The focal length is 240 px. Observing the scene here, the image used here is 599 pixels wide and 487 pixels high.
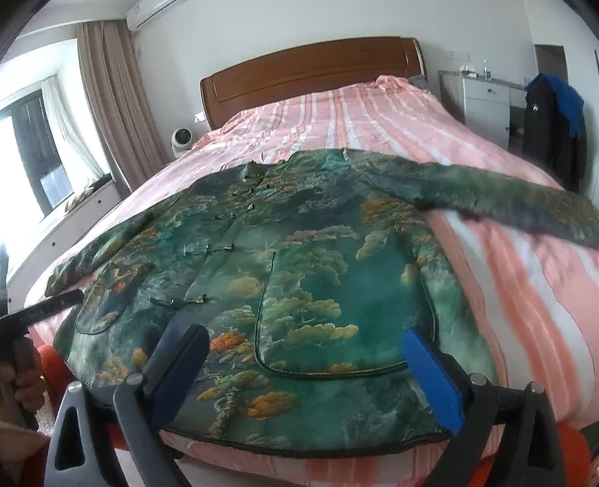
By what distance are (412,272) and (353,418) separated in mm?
121

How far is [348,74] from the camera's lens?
4.773 feet

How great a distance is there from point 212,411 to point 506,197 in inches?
15.74

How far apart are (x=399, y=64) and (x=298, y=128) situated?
1.101m

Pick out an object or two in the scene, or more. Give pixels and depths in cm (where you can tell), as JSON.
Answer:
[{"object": "striped bedspread", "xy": [519, 287]}, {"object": "dark garment", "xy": [539, 121]}, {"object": "printed jacket", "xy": [286, 263], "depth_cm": 22.8}]

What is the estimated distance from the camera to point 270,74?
155.4cm

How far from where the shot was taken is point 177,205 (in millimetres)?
486

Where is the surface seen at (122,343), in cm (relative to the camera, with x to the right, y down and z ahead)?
(-19.3, 10.5, 19.4)

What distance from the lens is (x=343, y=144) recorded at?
706mm

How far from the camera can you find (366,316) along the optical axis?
0.167m

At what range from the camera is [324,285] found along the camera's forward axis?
0.200 meters

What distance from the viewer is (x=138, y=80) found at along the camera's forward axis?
165.1 cm

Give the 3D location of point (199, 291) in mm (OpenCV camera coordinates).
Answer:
(-105, 50, 236)

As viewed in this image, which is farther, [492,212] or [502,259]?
[492,212]

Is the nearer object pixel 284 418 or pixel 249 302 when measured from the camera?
pixel 284 418

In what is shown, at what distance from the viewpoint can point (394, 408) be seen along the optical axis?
0.365ft

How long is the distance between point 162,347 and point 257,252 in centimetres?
14.3

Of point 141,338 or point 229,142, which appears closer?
point 141,338
